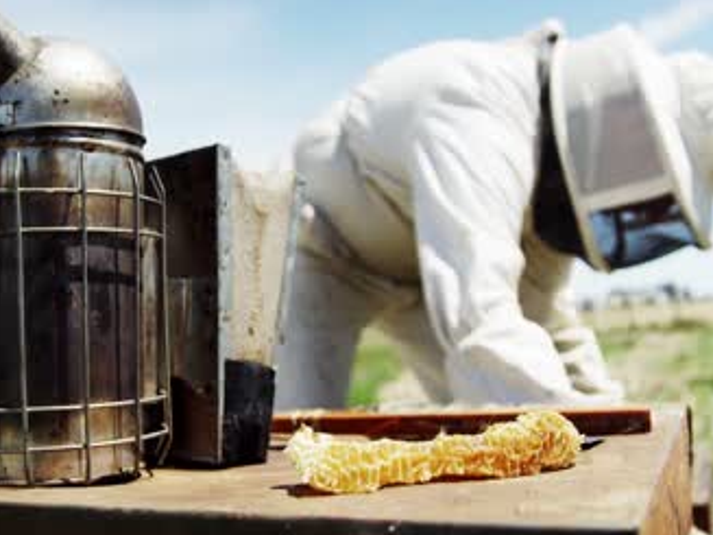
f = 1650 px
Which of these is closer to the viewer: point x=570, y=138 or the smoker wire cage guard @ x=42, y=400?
the smoker wire cage guard @ x=42, y=400
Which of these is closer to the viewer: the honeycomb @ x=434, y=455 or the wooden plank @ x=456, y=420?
the honeycomb
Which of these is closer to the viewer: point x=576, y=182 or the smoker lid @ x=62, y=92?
the smoker lid @ x=62, y=92
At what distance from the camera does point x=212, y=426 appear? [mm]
1140 mm
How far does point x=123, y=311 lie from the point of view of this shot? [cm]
109.6 cm
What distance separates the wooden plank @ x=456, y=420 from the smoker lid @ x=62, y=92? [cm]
39.7 cm
